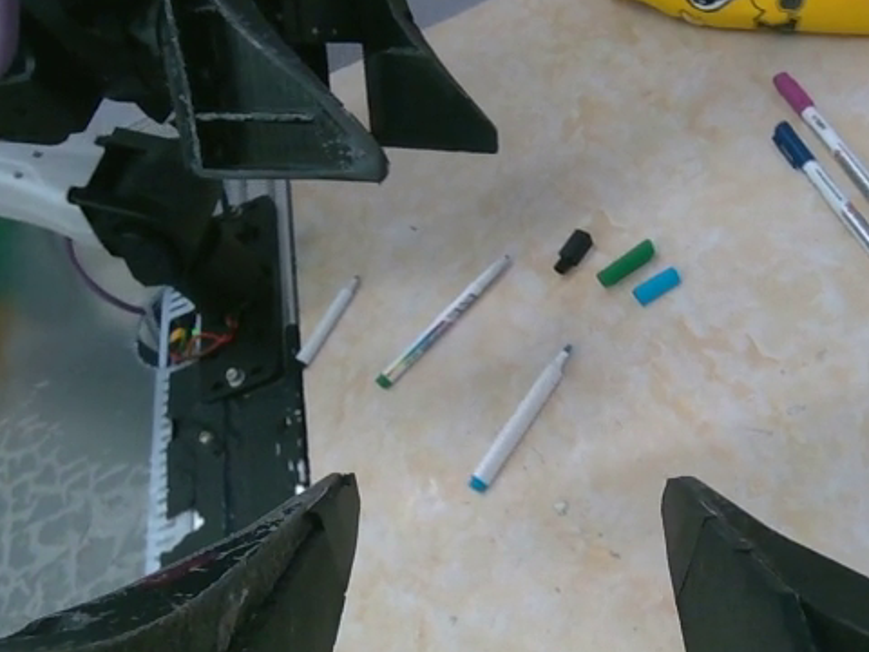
The black cap located at (578, 245): nearer than 71 cm to the end effector's fingertips?
Answer: yes
The dark blue cap located at (788, 140): nearer than 30 cm to the end effector's fingertips?
Answer: no
